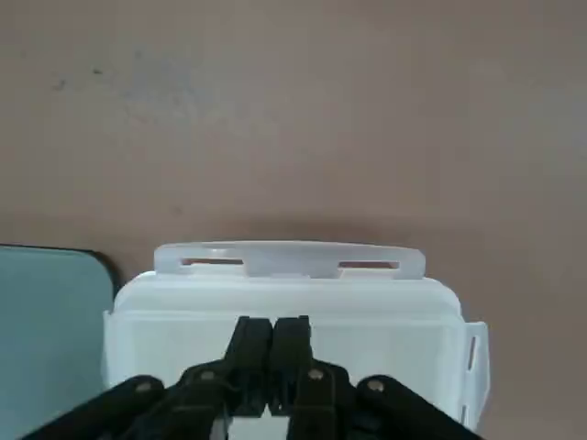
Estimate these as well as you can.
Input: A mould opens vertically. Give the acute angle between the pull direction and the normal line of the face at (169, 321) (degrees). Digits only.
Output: 6
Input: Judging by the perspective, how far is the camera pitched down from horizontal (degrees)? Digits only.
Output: 82
